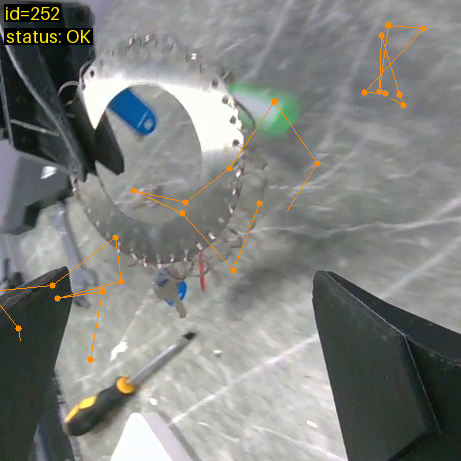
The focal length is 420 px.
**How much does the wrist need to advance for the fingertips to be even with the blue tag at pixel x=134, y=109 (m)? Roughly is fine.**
~0.17m.

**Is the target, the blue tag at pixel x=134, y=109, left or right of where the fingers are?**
Left.

